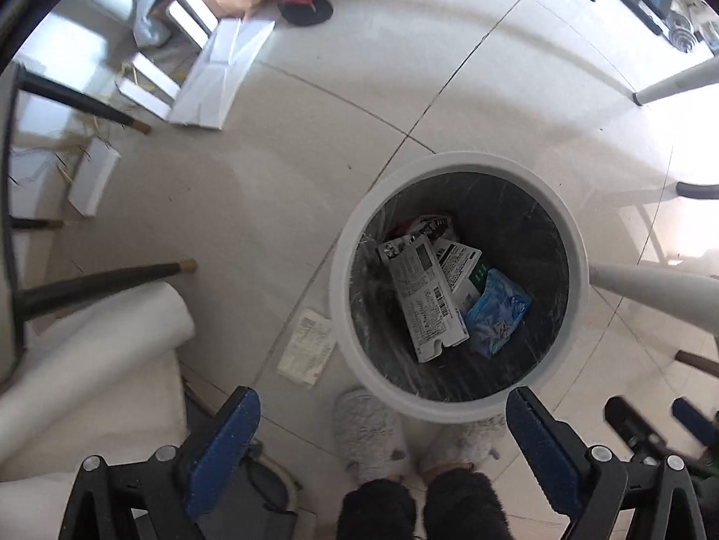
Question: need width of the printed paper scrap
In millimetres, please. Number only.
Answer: 81

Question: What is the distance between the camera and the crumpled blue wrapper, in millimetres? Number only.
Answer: 355

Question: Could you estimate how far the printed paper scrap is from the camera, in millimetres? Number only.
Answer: 536

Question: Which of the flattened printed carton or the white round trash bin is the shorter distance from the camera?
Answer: white round trash bin

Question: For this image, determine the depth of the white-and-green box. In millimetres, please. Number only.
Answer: 363

